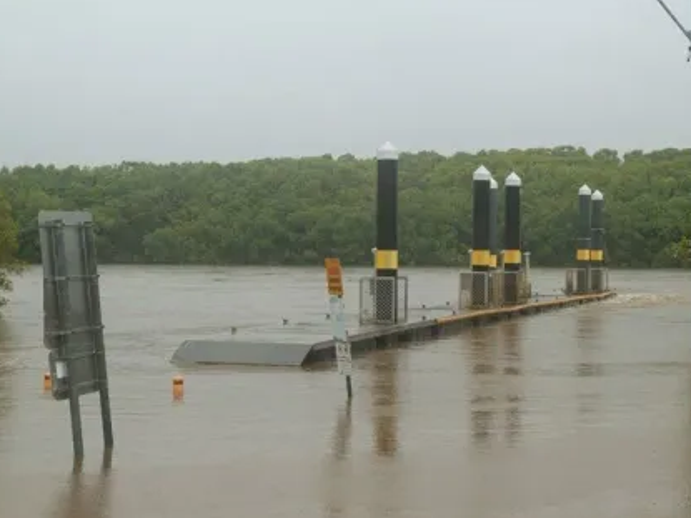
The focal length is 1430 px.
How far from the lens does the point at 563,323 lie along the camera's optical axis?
30.8 meters

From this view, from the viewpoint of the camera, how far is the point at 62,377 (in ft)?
37.9

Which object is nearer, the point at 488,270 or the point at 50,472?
the point at 50,472

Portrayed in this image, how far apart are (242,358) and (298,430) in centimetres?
668

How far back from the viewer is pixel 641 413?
46.9 ft

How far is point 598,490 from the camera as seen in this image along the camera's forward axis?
9891 millimetres

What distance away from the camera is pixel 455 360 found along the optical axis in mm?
20929

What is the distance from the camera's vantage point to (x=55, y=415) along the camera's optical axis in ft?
47.4

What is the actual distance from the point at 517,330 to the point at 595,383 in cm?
1069

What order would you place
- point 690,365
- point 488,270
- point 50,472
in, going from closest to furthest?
1. point 50,472
2. point 690,365
3. point 488,270

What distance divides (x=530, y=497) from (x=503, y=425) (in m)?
3.82

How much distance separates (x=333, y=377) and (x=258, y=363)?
1914 mm

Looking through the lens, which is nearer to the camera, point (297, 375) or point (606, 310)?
point (297, 375)

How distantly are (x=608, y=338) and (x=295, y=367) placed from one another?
855 cm

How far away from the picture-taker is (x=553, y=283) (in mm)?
62553

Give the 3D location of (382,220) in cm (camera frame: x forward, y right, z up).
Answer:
(2561, 66, 69)

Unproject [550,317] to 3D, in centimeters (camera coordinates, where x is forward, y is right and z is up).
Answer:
(3358, 483, -138)

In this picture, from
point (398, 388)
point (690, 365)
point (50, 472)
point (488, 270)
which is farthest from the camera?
point (488, 270)

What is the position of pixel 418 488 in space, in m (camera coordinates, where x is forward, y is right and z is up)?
(10.01, 0.51, -1.61)

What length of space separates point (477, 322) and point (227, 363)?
10711 mm

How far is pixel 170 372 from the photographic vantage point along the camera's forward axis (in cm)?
1914

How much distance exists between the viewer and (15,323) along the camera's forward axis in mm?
32734

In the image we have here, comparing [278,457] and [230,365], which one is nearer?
[278,457]
